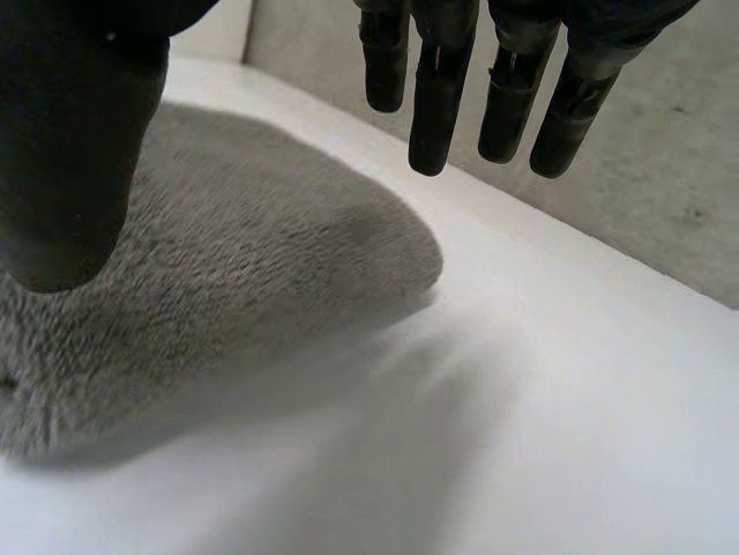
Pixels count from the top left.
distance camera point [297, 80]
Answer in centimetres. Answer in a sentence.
The z-distance from the camera to point [297, 80] is 79.8 cm.
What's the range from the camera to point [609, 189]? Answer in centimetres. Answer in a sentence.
Point [609, 189] lies at roughly 55.9 cm from the camera.
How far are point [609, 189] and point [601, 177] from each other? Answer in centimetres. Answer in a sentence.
A string stretched from point [609, 189] to point [601, 177] would measure 1.7 cm.
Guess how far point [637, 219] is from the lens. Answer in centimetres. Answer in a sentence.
From the lens, point [637, 219] is about 54.8 cm away.
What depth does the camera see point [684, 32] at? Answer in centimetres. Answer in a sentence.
In this image, the depth of point [684, 32] is roughly 48.8 cm.
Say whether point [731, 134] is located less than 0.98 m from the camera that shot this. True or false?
True.
